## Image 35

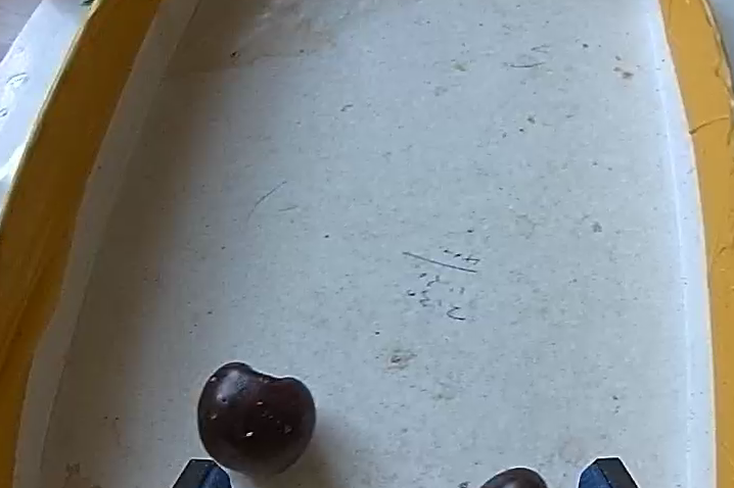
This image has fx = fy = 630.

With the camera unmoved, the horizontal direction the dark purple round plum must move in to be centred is right.
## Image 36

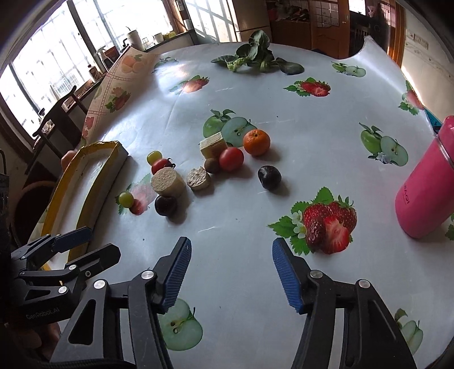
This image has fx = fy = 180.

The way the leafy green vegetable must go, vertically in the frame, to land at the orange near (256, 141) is down.
